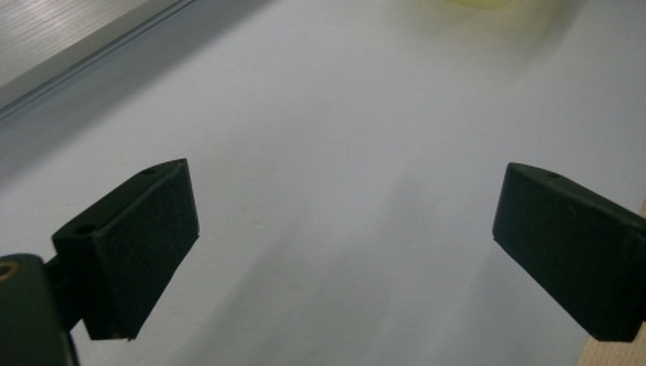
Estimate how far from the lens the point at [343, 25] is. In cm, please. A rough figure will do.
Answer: 21 centimetres
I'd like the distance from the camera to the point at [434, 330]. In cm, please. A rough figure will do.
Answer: 12 centimetres
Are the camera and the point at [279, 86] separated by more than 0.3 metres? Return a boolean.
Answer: False
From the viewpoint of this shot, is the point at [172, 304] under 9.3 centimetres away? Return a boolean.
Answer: False
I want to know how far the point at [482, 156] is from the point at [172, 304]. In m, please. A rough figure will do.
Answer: 0.15 metres
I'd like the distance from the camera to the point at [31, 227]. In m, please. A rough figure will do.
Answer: 0.14 metres
